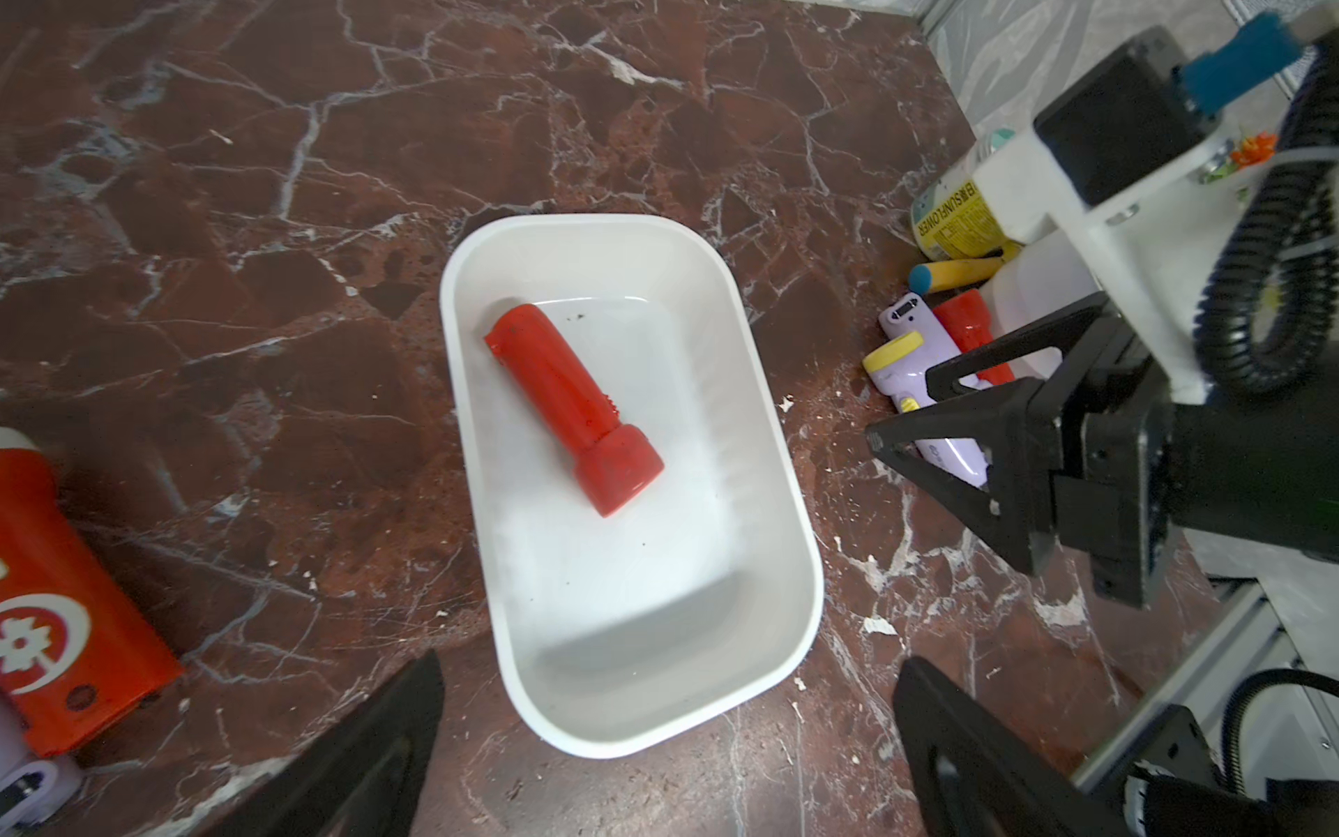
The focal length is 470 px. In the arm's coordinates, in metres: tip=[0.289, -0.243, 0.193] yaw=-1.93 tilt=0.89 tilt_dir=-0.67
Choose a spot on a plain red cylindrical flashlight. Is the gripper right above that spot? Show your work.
Plain red cylindrical flashlight: at (621, 463)
Going straight down, the gripper lands at: (549, 634)
Error right in the image ≈ 0.024 m
Error up in the image ≈ 0.081 m
Image right, in the arm's axes = (cos(yaw), sin(yaw)) = (cos(-1.93), sin(-1.93)) = (-0.352, -0.936)
Image up, in the arm's axes = (-sin(yaw), cos(yaw)) = (0.936, -0.352)
Move = error right × image right + error up × image up = 0.024 × (-0.352, -0.936) + 0.081 × (0.936, -0.352) = (0.067, -0.051) m
New position = tip + move = (0.289, -0.243) + (0.067, -0.051) = (0.356, -0.294) m
Length of the move = √(0.067² + (-0.051)²) = 0.084 m
Lined up (within 0.02 m)? 0.084 ≥ 0.02, so no
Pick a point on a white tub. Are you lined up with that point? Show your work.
White tub: at (657, 608)
Going straight down, the gripper lands at: (549, 634)
Error right in the image ≈ 0.062 m
Error up in the image ≈ 0.012 m
Image right, in the arm's axes = (cos(yaw), sin(yaw)) = (cos(-1.93), sin(-1.93)) = (-0.352, -0.936)
Image up, in the arm's axes = (-sin(yaw), cos(yaw)) = (0.936, -0.352)
Move = error right × image right + error up × image up = 0.062 × (-0.352, -0.936) + 0.012 × (0.936, -0.352) = (-0.011, -0.062) m
New position = tip + move = (0.289, -0.243) + (-0.011, -0.062) = (0.278, -0.305) m
Length of the move = √((-0.011)² + (-0.062)²) = 0.063 m
Lined up (within 0.02 m)? 0.063 ≥ 0.02, so no
